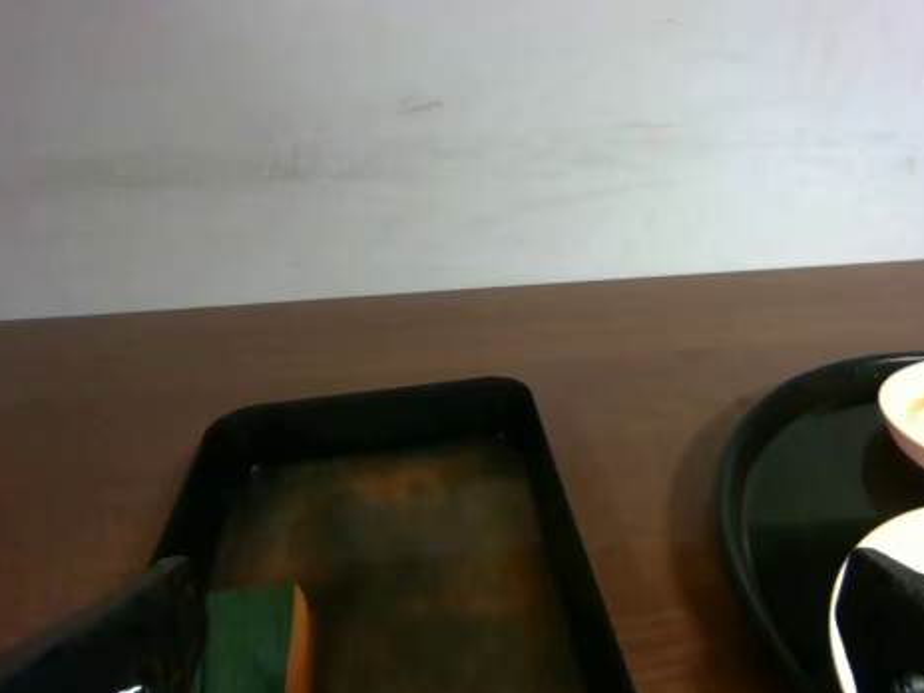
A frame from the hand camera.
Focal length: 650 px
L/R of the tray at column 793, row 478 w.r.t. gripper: Right.
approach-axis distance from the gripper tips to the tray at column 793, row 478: 231 millimetres.
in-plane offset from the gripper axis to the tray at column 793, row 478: 153 millimetres right, 151 millimetres down.
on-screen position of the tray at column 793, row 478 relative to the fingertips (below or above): Above.
